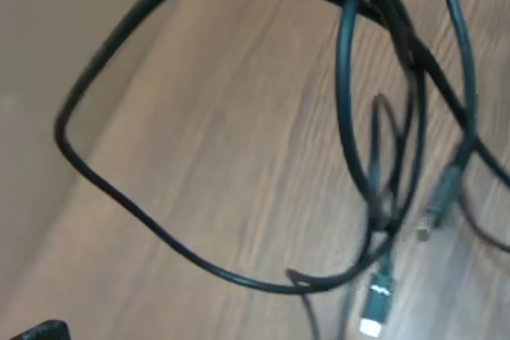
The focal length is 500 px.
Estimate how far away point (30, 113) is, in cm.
53.3
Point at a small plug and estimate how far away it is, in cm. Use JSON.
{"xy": [381, 286], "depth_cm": 37.7}
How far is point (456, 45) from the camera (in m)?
0.467
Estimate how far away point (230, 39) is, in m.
0.601
